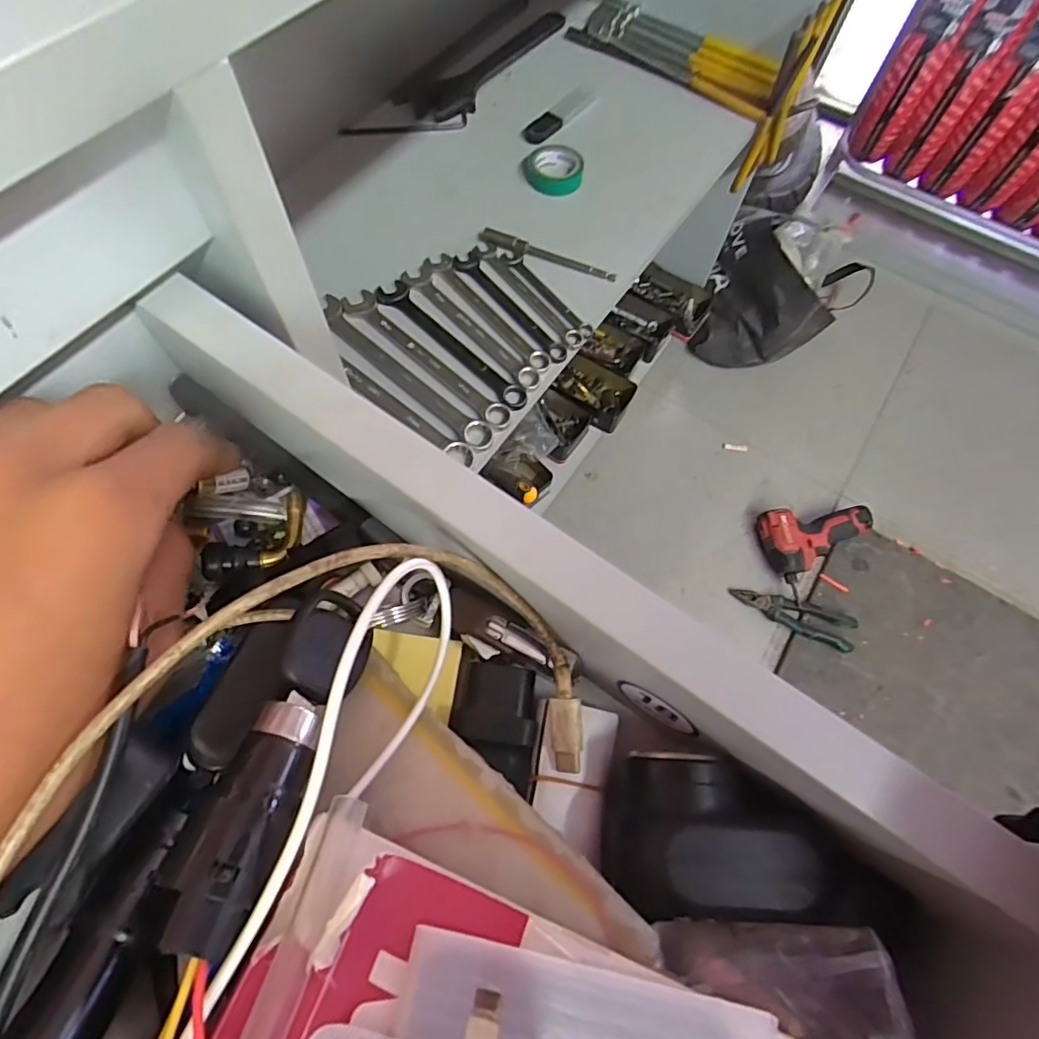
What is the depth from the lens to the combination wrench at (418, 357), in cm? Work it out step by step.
Opposite edges: (346, 299), (483, 413)
Physical span across the line of sight ≈ 16.7 cm
Span in pixels = sqrt((483 - 346)^2 + (413 - 299)^2) = 178 px
Focal length ≈ 560 px
Distance from the camera = focal length * physical span / span in pixels = 560 * 16.7 / 178 = 52.5 cm
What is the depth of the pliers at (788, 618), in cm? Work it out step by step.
Opposite edges: (728, 593), (851, 642)
Physical span across the line of sight ≈ 21.7 cm
Span in pixels = sqrt((851 - 728)^2 + (642 - 593)^2) = 132 px
Distance from the camera = focal length * physical span / span in pixels = 560 * 21.7 / 132 = 92.1 cm
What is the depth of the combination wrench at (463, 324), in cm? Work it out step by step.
Opposite edges: (413, 280), (531, 379)
Physical span across the line of sight ≈ 15.0 cm
Span in pixels = sqrt((531 - 413)^2 + (379 - 280)^2) = 154 px
Distance from the camera = focal length * physical span / span in pixels = 560 * 15.0 / 154 = 54.5 cm
